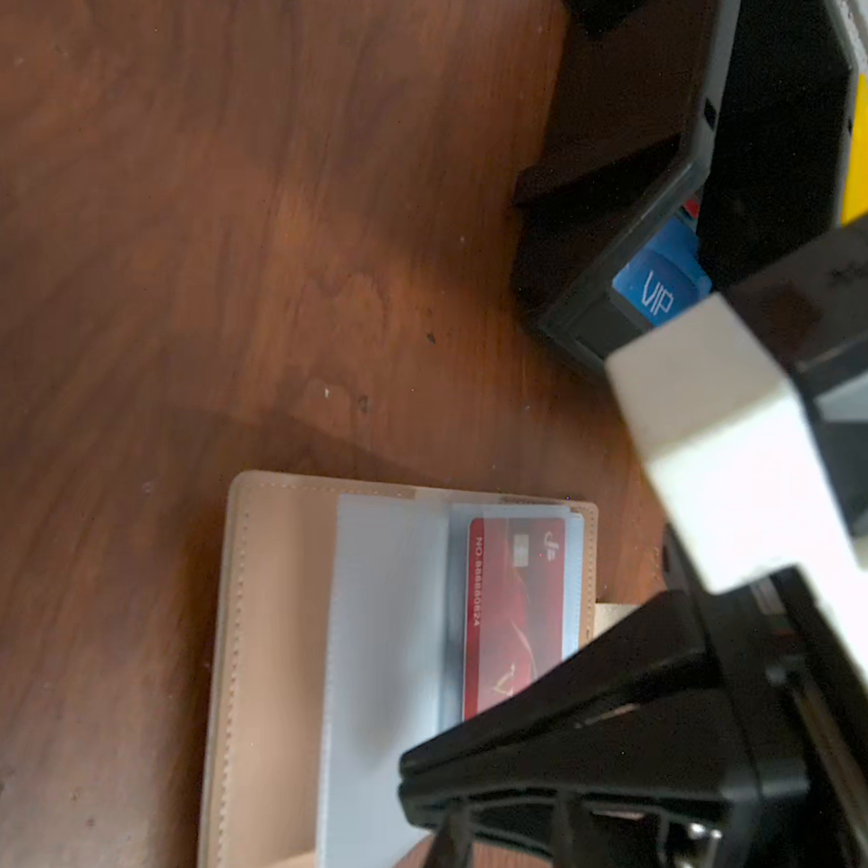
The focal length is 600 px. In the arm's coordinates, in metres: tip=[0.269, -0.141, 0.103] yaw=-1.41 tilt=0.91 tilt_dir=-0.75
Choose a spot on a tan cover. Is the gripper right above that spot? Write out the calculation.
Tan cover: at (278, 543)
Spot straight below the gripper: (268, 709)
Offset right in the picture ~ 0.002 m
Offset up in the picture ~ 0.039 m
Picture right, in the arm's axes = (cos(yaw), sin(yaw)) = (cos(-1.41), sin(-1.41)) = (0.160, -0.987)
Picture up, in the arm's axes = (-sin(yaw), cos(yaw)) = (0.987, 0.160)
Move = offset right * picture right + offset up * picture up = 0.002 * (0.160, -0.987) + 0.039 * (0.987, 0.160) = (0.039, 0.004) m
Target = tip + move = (0.269, -0.141) + (0.039, 0.004) = (0.308, -0.137) m
Distance to move = sqrt(0.039**2 + 0.004**2) = 0.039 m
Lined up (within 0.02 m)? 0.039 >= 0.02, so no
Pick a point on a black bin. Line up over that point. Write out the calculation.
Black bin: at (708, 65)
Spot straight below the gripper: (268, 709)
Offset right in the picture ~ 0.092 m
Offset up in the picture ~ 0.167 m
Picture right, in the arm's axes = (cos(yaw), sin(yaw)) = (cos(-1.41), sin(-1.41)) = (0.160, -0.987)
Picture up, in the arm's axes = (-sin(yaw), cos(yaw)) = (0.987, 0.160)
Move = offset right * picture right + offset up * picture up = 0.092 * (0.160, -0.987) + 0.167 * (0.987, 0.160) = (0.180, -0.064) m
Target = tip + move = (0.269, -0.141) + (0.180, -0.064) = (0.449, -0.205) m
Distance to move = sqrt(0.180**2 + (-0.064)**2) = 0.191 m
Lined up already (within 0.02 m)? 0.191 >= 0.02, so no
